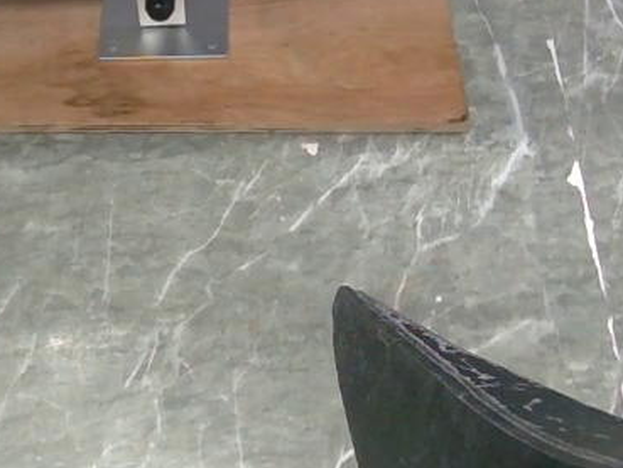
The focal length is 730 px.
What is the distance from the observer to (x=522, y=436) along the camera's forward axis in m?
0.083

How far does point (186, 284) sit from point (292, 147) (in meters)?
0.130

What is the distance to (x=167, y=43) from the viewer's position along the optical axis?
54.8 cm

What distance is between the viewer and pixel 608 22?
613 millimetres

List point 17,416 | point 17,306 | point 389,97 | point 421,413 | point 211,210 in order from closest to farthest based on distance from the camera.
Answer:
point 421,413 < point 17,416 < point 17,306 < point 211,210 < point 389,97

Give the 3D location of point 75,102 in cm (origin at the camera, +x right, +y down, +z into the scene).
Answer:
(-17.5, -9.8, 51.7)

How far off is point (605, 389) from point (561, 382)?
0.079ft

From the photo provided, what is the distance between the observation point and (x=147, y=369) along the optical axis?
1.451 feet

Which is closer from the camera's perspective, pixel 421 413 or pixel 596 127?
pixel 421 413

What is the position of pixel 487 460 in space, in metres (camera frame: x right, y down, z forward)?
(0.019, 0.025, 0.089)

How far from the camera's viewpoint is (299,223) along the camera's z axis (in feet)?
1.645

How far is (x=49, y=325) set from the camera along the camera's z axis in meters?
0.448

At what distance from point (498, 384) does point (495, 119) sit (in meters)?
0.479

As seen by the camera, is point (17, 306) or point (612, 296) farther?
point (612, 296)

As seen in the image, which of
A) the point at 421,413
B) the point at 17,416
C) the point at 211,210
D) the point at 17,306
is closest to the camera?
the point at 421,413

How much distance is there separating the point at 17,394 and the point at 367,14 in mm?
381

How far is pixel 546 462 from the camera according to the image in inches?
3.02

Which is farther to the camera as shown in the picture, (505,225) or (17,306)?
(505,225)

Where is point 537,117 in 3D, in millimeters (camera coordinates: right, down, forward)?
(156, -84, 563)

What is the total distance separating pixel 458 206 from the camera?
1.708 ft

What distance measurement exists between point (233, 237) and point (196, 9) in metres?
0.197

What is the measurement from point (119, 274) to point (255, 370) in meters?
0.109

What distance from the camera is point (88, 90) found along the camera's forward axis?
0.523 meters
